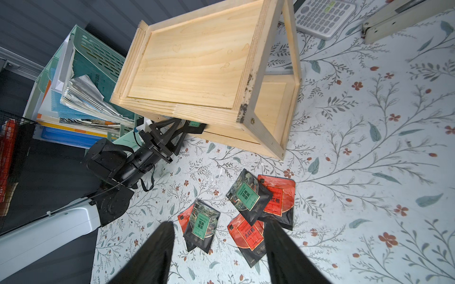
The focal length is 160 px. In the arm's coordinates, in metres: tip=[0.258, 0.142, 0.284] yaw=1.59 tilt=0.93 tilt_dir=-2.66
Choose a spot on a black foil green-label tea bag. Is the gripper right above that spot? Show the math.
Black foil green-label tea bag: pixel (248, 194)
Going straight down, the gripper lands at: (291, 209)
Error right in the image ≈ -0.087 m
Error up in the image ≈ 0.027 m
Image right, in the arm's axes = (cos(yaw), sin(yaw)) = (cos(1.59), sin(1.59)) = (-0.019, 1.000)
Image up, in the arm's axes = (-sin(yaw), cos(yaw)) = (-1.000, -0.019)
Move = error right · image right + error up · image up = -0.087 · (-0.019, 1.000) + 0.027 · (-1.000, -0.019) = (-0.025, -0.088) m
Target = tip + move = (0.258, 0.142) + (-0.025, -0.088) = (0.233, 0.054) m
Distance to move = √((-0.025)² + (-0.088)²) = 0.091 m
Lined up (within 0.02 m)? 0.091 ≥ 0.02, so no
